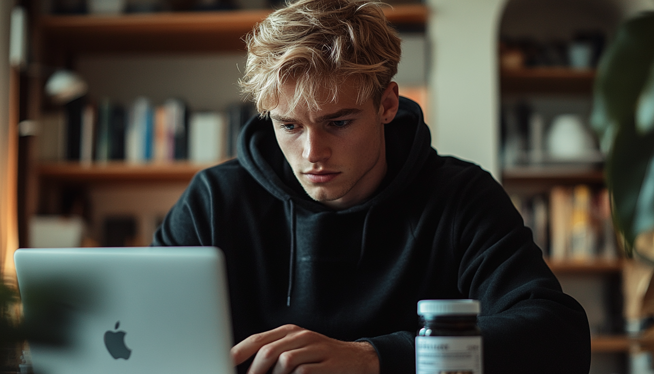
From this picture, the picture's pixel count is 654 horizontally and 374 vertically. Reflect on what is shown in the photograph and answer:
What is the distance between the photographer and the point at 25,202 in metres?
2.47

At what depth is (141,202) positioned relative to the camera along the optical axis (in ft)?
9.13

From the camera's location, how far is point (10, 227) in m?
2.42

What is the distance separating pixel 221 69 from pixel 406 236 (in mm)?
1752

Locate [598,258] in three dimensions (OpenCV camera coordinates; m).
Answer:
(1.11, 0.29, 2.60)

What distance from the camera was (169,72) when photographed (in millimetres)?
2832

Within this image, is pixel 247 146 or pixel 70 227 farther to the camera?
pixel 70 227

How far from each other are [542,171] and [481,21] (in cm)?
66

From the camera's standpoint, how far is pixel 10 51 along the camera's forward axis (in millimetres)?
2454

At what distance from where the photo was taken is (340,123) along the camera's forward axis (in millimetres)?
1241

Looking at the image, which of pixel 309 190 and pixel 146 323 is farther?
pixel 309 190

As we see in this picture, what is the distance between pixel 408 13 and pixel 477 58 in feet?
1.09

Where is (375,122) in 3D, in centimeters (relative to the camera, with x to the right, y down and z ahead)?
(10, -13, 130)

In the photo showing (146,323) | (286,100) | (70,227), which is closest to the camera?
(146,323)

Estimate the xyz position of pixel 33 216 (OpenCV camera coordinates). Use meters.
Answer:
(-1.16, 0.12, 2.52)

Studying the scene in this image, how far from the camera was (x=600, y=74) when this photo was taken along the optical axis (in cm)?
76

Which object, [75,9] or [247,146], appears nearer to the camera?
[247,146]

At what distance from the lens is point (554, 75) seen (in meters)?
2.63

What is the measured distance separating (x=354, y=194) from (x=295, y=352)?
614mm

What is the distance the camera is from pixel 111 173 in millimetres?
2570

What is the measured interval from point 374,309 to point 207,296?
2.06ft

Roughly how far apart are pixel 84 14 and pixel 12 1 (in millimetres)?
269

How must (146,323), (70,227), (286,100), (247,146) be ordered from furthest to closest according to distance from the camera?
(70,227) → (247,146) → (286,100) → (146,323)
